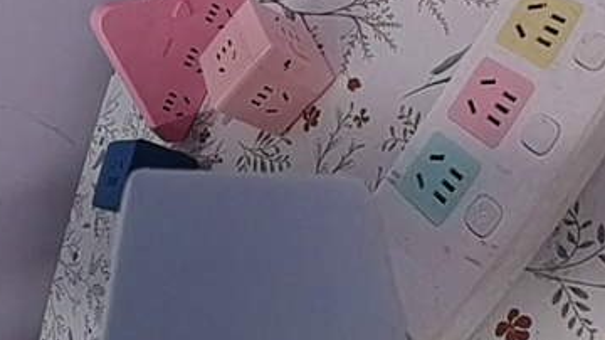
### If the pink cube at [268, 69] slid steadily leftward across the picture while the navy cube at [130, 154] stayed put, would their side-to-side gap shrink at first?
yes

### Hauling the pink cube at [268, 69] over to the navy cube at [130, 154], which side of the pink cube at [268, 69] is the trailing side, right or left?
right

